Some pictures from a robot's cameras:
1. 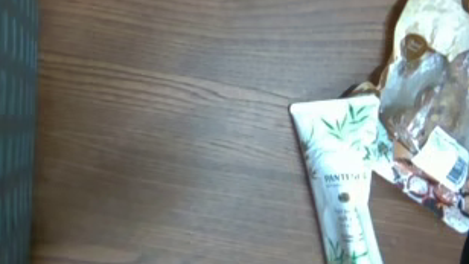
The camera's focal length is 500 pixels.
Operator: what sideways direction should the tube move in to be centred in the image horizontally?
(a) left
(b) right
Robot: a
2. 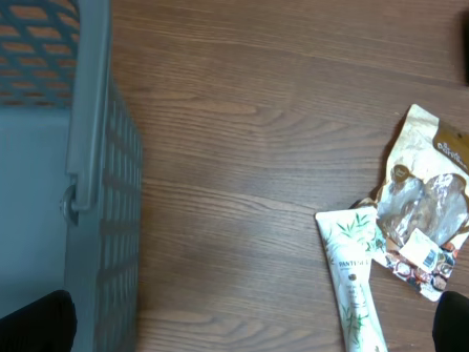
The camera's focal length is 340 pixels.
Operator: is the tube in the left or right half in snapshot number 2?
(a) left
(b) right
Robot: b
